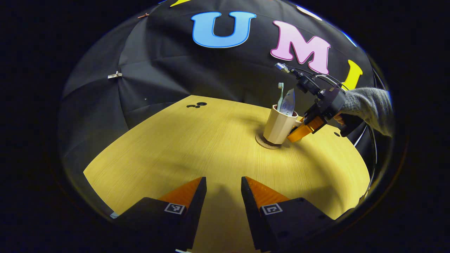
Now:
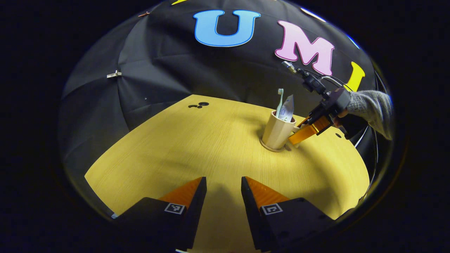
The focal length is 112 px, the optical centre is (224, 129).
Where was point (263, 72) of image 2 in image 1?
[260, 72]
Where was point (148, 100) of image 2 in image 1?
[147, 101]
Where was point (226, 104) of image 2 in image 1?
[223, 104]
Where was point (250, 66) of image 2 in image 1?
[247, 66]
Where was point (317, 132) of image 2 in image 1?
[312, 131]
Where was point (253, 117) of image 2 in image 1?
[250, 117]
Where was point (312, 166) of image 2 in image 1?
[311, 165]
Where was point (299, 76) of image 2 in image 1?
[294, 76]
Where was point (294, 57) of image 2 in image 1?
[290, 57]
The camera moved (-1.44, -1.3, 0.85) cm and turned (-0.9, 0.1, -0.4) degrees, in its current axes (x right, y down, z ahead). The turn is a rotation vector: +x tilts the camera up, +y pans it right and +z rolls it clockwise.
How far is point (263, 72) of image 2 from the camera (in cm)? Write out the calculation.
In image 1: (260, 72)
Lens distortion: too large to triangulate
Depth: about 46.6 cm
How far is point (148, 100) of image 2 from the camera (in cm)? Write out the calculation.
In image 1: (147, 101)
Lens distortion: too large to triangulate
Depth: about 56.4 cm
